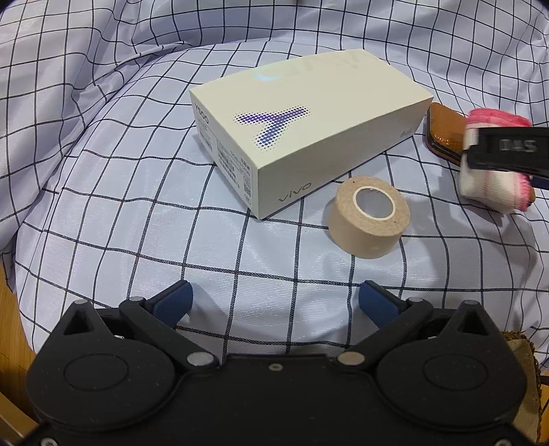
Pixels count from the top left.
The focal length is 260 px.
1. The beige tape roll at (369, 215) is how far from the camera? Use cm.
About 14.1 cm.
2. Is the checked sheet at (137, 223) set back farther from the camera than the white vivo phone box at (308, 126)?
yes
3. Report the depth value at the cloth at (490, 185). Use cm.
14.1 cm.
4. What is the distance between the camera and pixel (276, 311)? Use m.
Approximately 0.135 m.
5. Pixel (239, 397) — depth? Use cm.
Its depth is about 4.7 cm.
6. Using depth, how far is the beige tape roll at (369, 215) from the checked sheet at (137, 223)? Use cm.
That's roughly 15.4 cm.
